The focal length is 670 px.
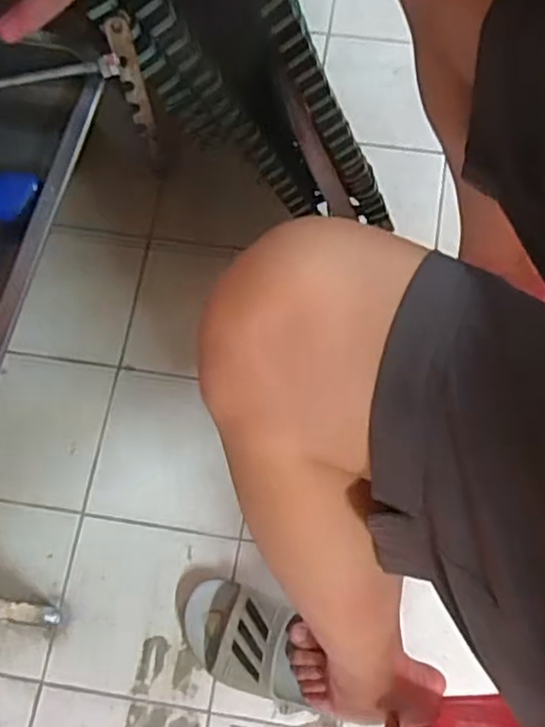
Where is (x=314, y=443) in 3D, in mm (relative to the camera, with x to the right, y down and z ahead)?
(21, 41, 333)

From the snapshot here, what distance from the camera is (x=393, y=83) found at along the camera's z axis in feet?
3.439

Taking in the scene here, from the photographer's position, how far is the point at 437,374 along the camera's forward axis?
11.30 inches

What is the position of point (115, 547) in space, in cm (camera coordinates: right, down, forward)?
(-19.0, 22.4, 79.2)

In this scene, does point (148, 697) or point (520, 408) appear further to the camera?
point (148, 697)

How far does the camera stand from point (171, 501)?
817mm

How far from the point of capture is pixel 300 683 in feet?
2.288

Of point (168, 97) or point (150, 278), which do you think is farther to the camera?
point (150, 278)

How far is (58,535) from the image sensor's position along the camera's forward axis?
796 millimetres

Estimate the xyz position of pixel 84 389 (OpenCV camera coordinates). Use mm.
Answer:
(-241, 36, 864)

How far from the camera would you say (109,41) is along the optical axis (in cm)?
55.4

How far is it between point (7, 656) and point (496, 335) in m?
0.690

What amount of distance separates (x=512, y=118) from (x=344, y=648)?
0.378 meters

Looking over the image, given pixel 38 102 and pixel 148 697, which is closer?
pixel 38 102

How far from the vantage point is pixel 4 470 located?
0.820 m

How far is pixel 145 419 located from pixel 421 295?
23.86 inches

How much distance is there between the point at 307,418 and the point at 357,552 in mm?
114

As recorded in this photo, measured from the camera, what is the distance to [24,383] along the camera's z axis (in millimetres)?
857

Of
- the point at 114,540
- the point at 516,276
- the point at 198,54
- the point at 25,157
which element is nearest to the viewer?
the point at 25,157

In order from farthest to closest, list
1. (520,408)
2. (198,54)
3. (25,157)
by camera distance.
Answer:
(198,54) → (25,157) → (520,408)

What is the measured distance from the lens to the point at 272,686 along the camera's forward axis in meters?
0.693

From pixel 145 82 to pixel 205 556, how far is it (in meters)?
0.503

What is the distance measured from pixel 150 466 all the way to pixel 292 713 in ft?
1.110
